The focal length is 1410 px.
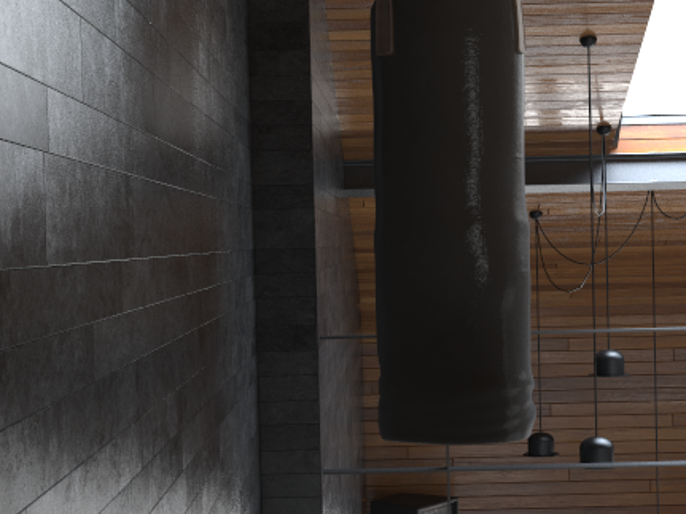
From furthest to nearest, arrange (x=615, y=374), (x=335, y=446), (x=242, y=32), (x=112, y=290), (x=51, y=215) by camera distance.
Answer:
(x=615, y=374)
(x=335, y=446)
(x=242, y=32)
(x=112, y=290)
(x=51, y=215)

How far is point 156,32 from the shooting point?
2.69 m

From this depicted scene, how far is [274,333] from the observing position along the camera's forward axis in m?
4.90

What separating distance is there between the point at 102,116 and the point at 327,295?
3.43 m

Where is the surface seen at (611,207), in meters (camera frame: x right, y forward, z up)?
(1.52, 7.94, 0.28)

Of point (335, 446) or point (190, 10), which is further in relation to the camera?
point (335, 446)

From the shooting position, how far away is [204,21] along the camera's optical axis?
3514mm

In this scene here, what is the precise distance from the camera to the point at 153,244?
2577mm

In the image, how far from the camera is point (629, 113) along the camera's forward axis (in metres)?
7.36

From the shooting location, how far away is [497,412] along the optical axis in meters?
3.80

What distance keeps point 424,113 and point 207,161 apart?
643mm

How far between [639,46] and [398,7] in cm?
268

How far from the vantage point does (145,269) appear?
2.48 m

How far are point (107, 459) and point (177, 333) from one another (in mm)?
806

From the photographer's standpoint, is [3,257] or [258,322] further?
[258,322]

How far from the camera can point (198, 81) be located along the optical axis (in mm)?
3345

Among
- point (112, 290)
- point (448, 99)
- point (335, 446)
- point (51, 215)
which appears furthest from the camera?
point (335, 446)

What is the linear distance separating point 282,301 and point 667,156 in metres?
3.13

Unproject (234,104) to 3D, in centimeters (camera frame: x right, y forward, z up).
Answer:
(-32, 428, 46)

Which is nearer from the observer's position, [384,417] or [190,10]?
[190,10]

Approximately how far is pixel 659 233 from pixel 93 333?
671 centimetres

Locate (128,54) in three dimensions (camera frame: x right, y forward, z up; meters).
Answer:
(-0.35, 2.35, 0.33)

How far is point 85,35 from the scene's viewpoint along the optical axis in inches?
78.6
